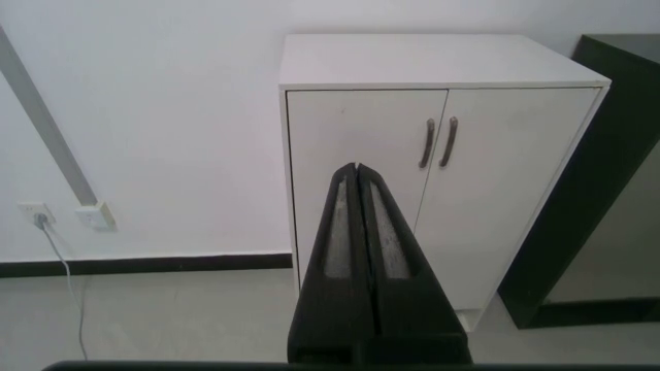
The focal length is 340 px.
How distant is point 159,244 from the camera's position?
1.007 metres

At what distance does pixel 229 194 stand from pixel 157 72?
0.341 meters

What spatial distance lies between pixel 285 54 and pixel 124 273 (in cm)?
91.2

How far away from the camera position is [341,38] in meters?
0.634

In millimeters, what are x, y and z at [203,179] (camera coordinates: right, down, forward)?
(-320, -26, 868)

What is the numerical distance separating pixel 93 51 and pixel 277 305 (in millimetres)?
768

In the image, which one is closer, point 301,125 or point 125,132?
point 301,125

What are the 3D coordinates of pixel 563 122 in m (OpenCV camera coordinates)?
(0.367, -0.106, 0.523)

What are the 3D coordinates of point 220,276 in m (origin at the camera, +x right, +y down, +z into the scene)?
(-0.340, 0.273, 1.063)

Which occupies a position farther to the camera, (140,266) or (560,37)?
(140,266)

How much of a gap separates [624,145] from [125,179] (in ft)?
3.542

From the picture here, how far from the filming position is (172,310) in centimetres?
98.3

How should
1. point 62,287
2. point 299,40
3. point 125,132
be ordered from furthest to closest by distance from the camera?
point 62,287 → point 125,132 → point 299,40

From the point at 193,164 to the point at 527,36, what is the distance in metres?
0.803

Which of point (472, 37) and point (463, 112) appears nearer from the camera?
point (463, 112)

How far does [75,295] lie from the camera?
3.326ft

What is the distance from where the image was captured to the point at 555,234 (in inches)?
30.79

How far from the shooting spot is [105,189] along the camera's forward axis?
2.843 ft

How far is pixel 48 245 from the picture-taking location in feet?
3.222

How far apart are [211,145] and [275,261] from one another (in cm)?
43.9

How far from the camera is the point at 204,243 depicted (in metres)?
1.017

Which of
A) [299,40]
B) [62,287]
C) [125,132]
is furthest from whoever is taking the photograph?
[62,287]

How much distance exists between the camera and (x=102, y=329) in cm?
94.3
